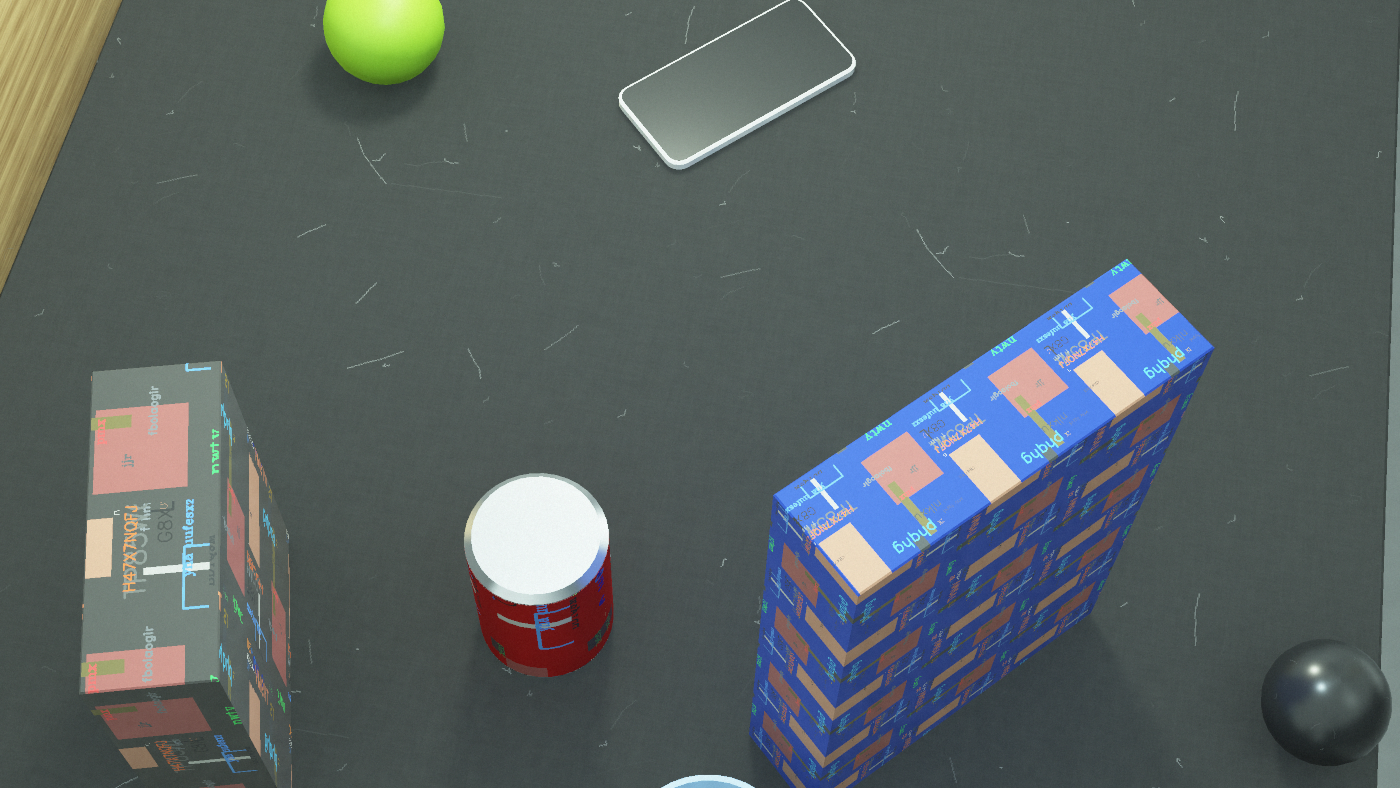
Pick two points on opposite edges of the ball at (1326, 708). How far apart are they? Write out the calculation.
True size: about 6.5 cm
Opposite edges: (1326, 639), (1326, 765)
Size in pixels = 765 - 639 = 126 px
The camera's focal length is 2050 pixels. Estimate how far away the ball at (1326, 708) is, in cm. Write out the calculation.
Distance = focal length * true size / size in pixels = 2050 * 6.5 / 126 = 105.8 cm
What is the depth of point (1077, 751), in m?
1.11
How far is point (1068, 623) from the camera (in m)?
1.13
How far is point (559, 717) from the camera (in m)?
1.11
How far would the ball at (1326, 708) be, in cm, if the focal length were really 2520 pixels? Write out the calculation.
Distance = focal length * true size / size in pixels = 2520 * 6.5 / 126 = 130.0 cm
